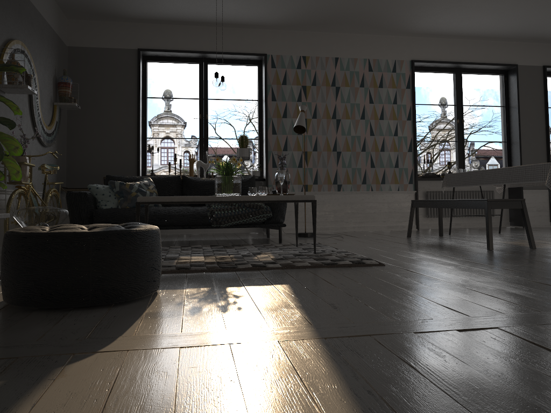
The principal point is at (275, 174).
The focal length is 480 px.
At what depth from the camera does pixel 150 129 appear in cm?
3691

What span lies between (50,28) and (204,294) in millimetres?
4817

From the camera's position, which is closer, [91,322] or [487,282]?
[91,322]

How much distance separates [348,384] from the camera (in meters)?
1.18

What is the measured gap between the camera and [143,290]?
222 cm

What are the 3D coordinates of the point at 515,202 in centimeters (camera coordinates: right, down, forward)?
(221, 26, 437)

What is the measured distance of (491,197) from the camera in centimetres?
768

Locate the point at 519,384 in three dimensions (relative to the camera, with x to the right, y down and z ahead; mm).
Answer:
(601, 518, 1172)

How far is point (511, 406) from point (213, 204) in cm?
430

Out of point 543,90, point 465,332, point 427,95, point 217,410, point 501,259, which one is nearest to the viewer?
point 217,410

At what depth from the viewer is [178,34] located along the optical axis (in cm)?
681

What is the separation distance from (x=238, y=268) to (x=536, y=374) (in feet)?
7.01

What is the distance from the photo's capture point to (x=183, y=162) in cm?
3718

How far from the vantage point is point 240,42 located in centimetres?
695

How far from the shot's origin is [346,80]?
7197mm

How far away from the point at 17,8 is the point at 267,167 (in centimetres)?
362

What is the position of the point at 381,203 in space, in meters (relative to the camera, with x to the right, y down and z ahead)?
(1.59, 0.44, 7.17)

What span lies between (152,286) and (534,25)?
22.9ft

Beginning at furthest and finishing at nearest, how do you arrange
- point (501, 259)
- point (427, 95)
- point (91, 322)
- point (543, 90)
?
point (427, 95), point (543, 90), point (501, 259), point (91, 322)

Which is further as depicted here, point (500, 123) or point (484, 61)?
point (500, 123)

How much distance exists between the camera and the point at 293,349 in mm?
1469

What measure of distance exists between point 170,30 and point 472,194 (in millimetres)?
5323
